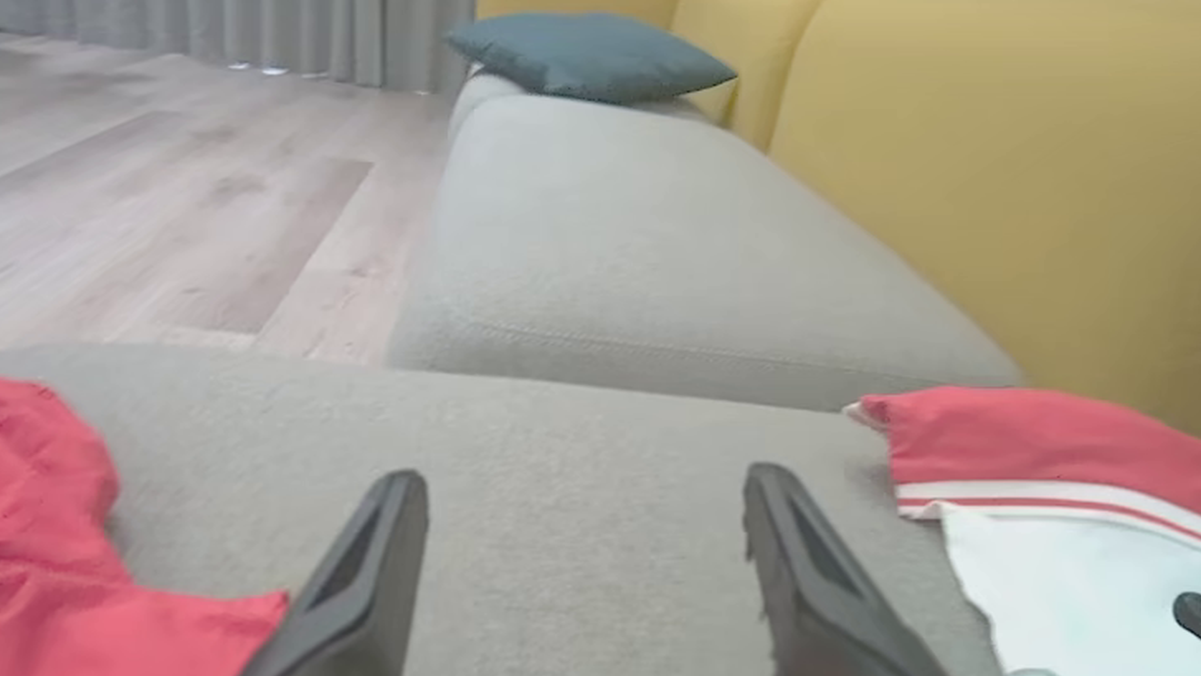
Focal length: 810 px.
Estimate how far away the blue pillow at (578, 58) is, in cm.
173.3
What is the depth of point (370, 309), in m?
1.408
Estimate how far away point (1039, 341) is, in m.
0.758
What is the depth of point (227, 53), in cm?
336.9
